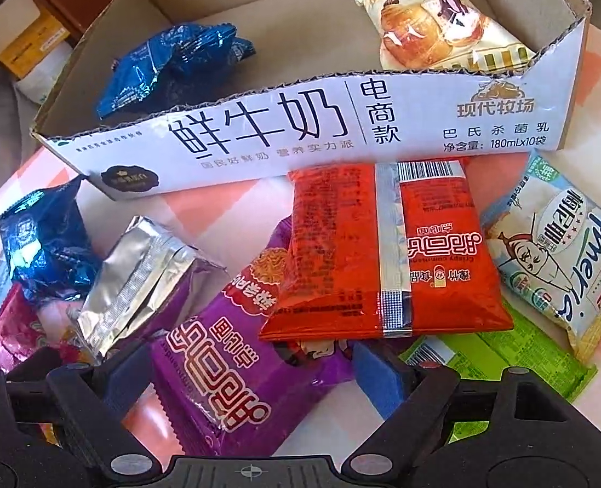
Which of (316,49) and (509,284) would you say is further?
(316,49)

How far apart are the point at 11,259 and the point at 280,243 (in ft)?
0.575

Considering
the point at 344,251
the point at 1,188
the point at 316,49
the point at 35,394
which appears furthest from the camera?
the point at 1,188

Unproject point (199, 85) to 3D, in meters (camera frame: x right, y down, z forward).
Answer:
(-0.059, -0.095, 0.227)

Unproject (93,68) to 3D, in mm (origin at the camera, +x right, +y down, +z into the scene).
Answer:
(-141, -124, 240)

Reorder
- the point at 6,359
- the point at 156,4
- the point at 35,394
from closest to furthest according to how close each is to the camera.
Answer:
the point at 35,394 → the point at 6,359 → the point at 156,4

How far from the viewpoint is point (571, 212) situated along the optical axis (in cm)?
15.7

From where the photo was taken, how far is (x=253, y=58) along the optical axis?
0.275 metres

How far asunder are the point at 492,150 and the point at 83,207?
275 mm

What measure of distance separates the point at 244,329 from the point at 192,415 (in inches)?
1.71

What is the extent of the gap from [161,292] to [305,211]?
8.1cm

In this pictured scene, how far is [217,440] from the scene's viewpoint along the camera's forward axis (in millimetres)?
146

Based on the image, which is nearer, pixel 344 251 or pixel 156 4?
pixel 344 251

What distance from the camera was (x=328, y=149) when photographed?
20.0 cm

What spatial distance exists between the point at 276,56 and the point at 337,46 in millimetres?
44

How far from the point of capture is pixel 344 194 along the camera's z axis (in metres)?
0.174

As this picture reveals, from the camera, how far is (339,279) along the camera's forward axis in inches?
5.77

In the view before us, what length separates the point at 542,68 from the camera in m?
0.134

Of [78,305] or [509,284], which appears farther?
[78,305]

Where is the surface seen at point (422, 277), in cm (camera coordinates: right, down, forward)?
(4.3, 1.2, 13.9)

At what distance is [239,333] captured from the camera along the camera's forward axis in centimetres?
16.5

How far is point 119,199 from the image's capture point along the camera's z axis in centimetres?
25.8

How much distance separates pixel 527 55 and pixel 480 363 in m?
0.142
